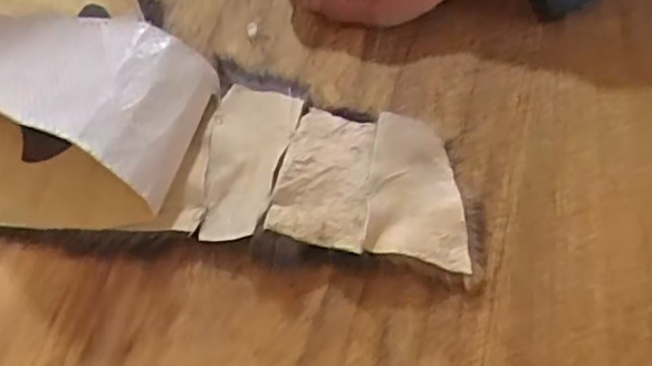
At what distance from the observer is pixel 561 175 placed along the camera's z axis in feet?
1.423

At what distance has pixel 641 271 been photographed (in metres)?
0.400

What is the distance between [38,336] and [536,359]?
0.280m

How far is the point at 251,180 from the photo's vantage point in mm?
425

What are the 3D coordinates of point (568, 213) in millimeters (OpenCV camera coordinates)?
(147, 19, 421)

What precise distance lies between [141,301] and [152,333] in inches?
0.80

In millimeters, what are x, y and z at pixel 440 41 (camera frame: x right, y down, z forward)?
(80, -98, 484)

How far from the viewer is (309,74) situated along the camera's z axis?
47.0cm

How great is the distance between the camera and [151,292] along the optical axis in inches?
15.86

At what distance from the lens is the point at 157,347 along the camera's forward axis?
38.8 cm

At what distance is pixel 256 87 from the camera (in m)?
0.455

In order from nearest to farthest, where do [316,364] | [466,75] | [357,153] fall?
1. [316,364]
2. [357,153]
3. [466,75]

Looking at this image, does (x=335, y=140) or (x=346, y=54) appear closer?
(x=335, y=140)

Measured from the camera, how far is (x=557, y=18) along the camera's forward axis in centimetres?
48.8

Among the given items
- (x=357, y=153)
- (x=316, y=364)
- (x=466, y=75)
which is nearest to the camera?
(x=316, y=364)

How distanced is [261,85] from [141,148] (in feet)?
0.333

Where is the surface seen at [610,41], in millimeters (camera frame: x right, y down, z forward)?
(194, -96, 474)

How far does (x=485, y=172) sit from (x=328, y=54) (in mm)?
134

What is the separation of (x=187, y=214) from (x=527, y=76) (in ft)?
0.807

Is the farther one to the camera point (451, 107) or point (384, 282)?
point (451, 107)

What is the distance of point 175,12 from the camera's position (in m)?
0.503

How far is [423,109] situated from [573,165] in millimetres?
101

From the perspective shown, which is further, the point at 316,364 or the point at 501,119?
the point at 501,119
